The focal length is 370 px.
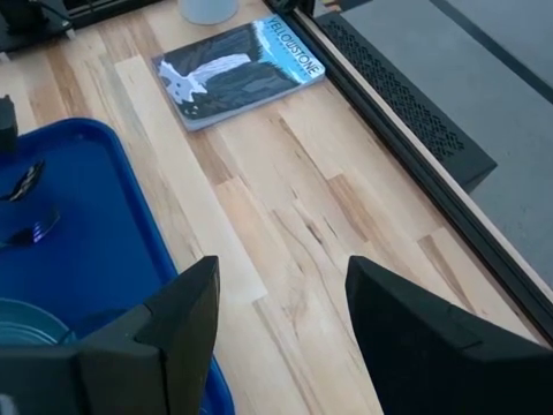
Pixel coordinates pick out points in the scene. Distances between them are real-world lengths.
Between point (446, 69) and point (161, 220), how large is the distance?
6.292 feet

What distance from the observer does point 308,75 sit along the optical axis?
54.7 centimetres

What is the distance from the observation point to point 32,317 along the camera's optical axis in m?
0.36

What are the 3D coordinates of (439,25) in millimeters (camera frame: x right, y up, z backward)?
(875, 981, -2095)

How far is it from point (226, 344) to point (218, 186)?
0.19 m

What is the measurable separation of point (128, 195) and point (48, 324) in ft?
0.55

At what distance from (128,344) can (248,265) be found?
364mm

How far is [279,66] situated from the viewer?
1.826 ft

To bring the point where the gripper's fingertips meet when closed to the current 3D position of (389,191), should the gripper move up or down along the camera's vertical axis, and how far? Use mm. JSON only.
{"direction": "up", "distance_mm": 38}

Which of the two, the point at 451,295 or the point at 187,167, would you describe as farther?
the point at 187,167

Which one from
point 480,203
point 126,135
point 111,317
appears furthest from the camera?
point 480,203

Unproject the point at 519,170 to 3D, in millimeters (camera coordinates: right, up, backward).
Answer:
(1014, 157, -1648)

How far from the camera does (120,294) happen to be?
39.9 centimetres

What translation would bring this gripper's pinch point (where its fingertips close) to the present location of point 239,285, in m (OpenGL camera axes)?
(-0.044, -0.066, -0.300)

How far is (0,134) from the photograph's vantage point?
0.34m

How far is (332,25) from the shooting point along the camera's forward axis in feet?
3.39

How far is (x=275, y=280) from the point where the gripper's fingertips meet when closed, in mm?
311

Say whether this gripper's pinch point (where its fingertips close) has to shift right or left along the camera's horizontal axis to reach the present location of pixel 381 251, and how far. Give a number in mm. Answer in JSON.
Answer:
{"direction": "right", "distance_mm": 117}

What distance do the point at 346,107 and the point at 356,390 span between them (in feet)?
1.17

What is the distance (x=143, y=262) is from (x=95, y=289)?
6.0cm

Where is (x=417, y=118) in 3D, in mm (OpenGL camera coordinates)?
(324, 207, -896)

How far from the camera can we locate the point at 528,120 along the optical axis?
1788 mm

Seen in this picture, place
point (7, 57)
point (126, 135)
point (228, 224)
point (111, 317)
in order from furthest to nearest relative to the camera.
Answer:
point (7, 57), point (126, 135), point (228, 224), point (111, 317)

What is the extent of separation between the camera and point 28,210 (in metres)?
0.44

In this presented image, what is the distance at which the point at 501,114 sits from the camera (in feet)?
5.90

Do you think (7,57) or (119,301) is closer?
(119,301)

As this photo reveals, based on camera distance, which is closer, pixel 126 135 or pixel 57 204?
pixel 57 204
